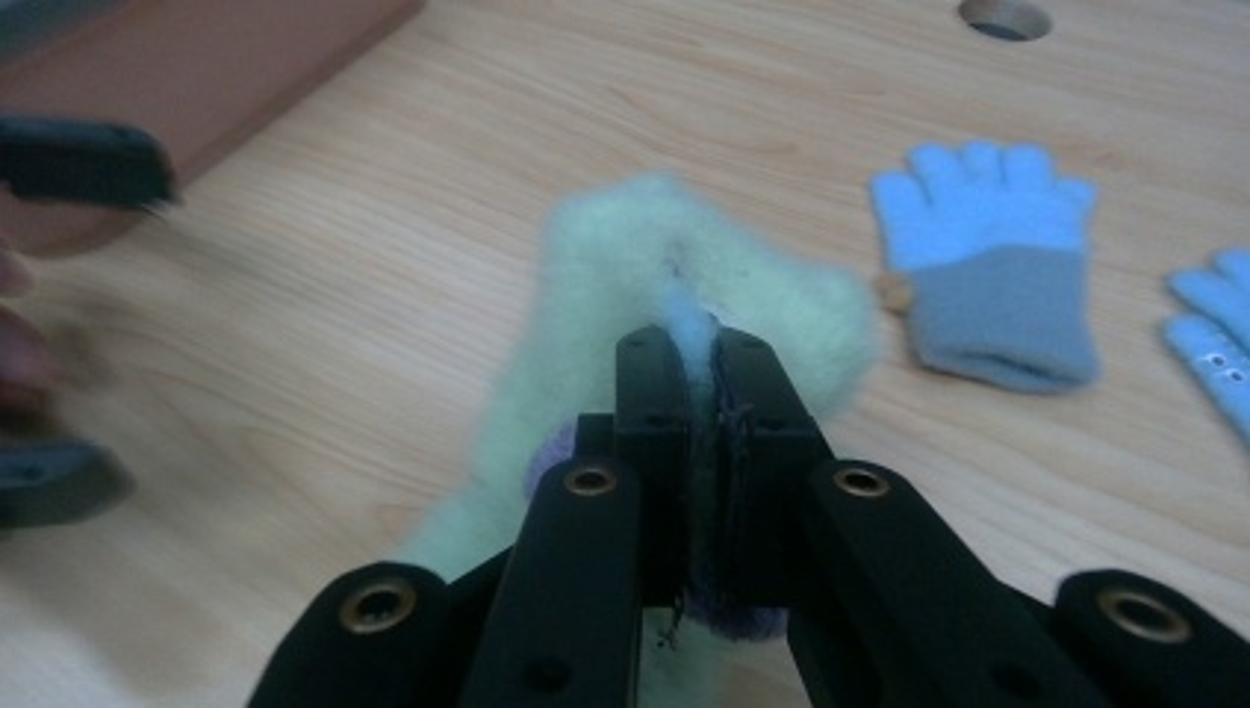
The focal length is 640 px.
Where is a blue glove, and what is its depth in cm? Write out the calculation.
Location: (983, 216)
Edges: (893, 269), (1087, 265)
Size in pixels = √((1087 − 893)² + (269 − 265)²) = 194 px
Physical size ≈ 7.1 cm
Depth = focal length × physical size ÷ size in pixels = 640 × 7.1 ÷ 194 = 23.4 cm
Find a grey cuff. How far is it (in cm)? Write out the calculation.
Location: (1000, 331)
Edges: (909, 320), (1083, 320)
Size in pixels = 1083 − 909 = 174 px
Physical size ≈ 5.9 cm
Depth = focal length × physical size ÷ size in pixels = 640 × 5.9 ÷ 174 = 21.7 cm
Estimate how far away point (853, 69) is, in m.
0.332
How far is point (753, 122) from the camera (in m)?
0.306
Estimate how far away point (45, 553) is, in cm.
18.9
